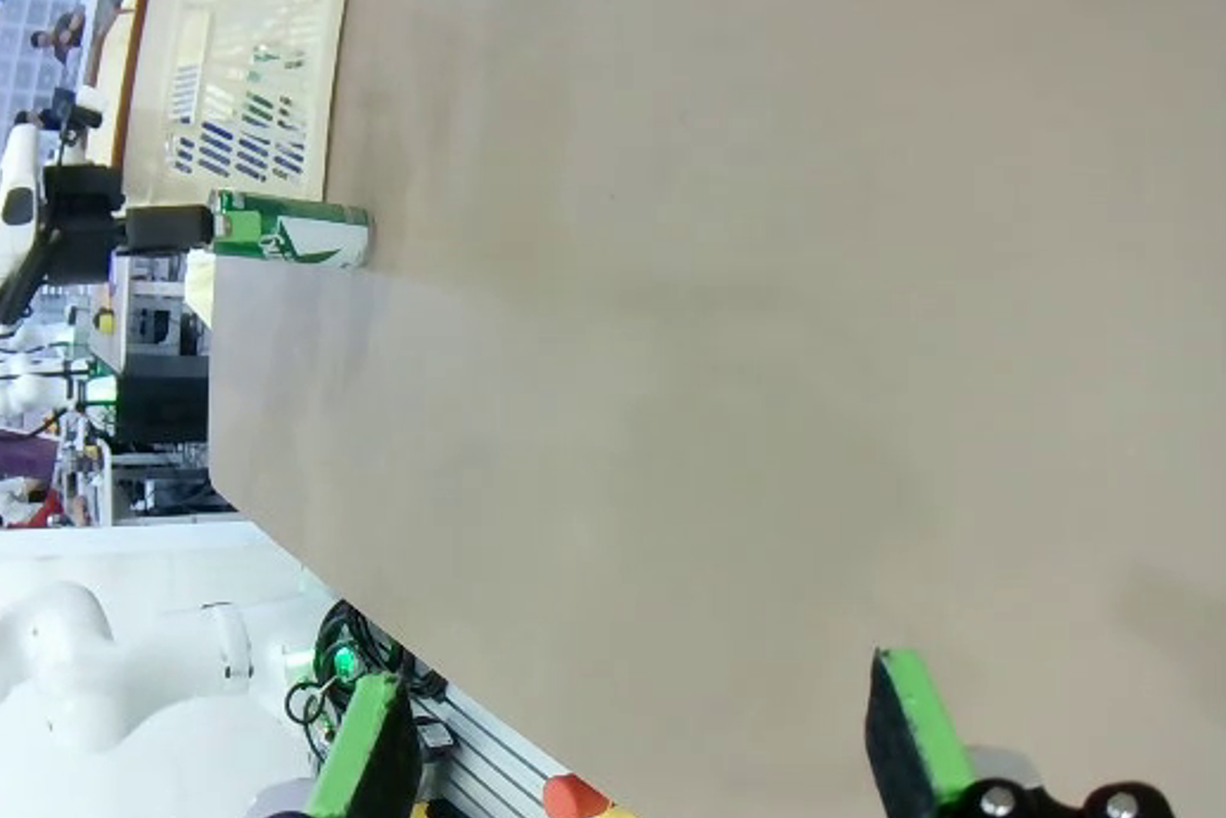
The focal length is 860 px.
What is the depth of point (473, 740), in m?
0.742
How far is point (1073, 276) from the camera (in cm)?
23.5
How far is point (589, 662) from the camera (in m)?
0.441
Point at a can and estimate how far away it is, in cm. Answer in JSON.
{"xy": [252, 226], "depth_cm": 57.0}
